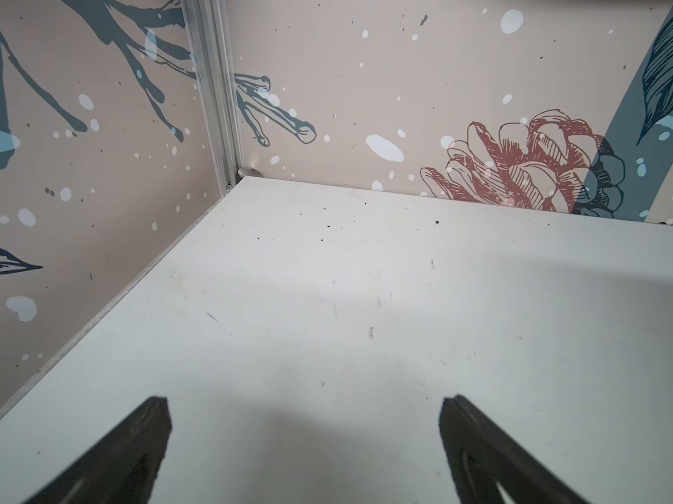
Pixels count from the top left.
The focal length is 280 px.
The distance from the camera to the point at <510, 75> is 38.3 centimetres.
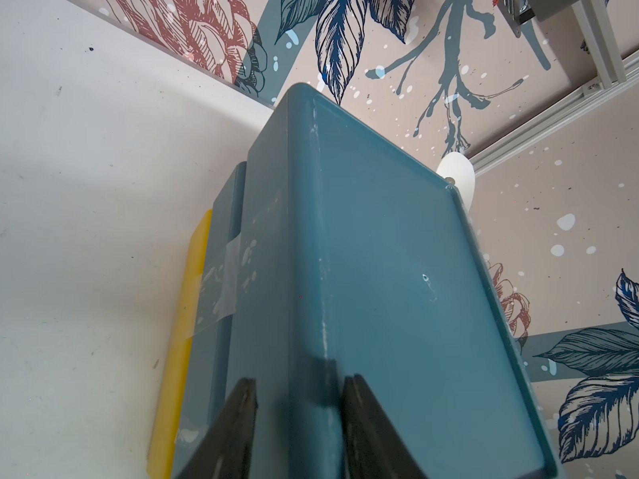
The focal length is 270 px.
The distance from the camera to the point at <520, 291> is 68.1 centimetres.
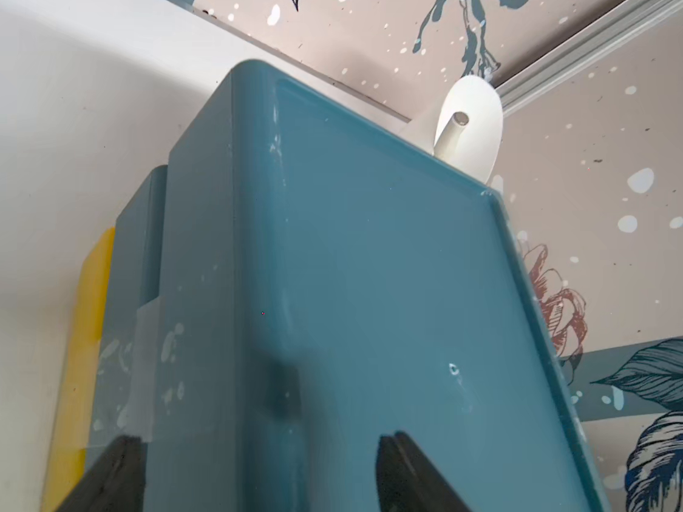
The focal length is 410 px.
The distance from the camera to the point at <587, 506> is 20.7 centimetres.
